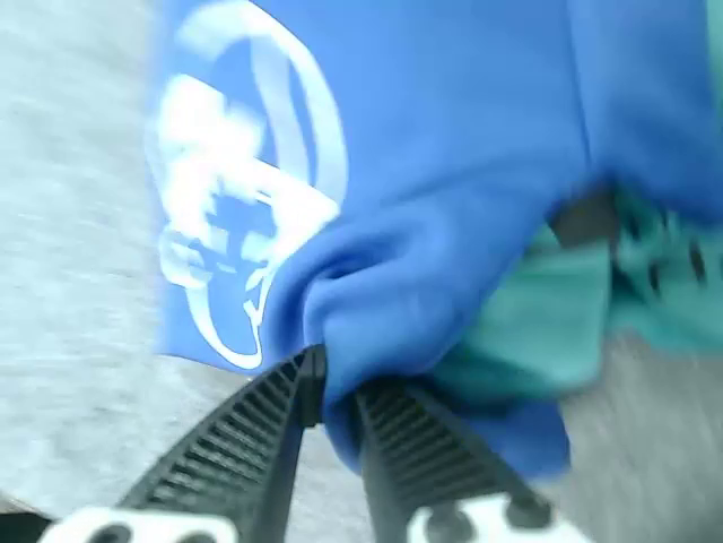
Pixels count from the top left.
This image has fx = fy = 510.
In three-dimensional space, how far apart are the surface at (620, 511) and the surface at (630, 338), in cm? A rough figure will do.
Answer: 7
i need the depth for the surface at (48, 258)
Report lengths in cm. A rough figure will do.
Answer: 31
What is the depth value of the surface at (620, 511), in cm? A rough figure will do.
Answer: 21
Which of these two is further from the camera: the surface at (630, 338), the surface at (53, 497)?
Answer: surface at (53, 497)
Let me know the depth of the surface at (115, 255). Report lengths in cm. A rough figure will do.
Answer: 30
